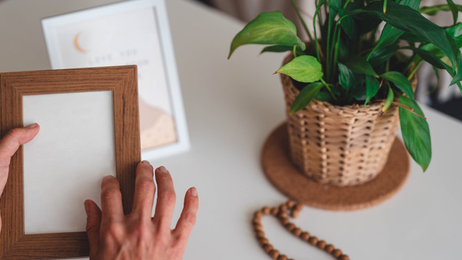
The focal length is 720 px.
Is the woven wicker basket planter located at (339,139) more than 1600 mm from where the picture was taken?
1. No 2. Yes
1
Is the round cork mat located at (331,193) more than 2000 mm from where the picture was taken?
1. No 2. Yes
1
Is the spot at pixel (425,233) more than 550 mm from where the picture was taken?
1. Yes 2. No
1
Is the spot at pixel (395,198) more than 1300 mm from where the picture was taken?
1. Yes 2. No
2
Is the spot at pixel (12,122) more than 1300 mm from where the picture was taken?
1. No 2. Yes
1
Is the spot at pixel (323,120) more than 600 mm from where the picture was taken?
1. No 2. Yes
2
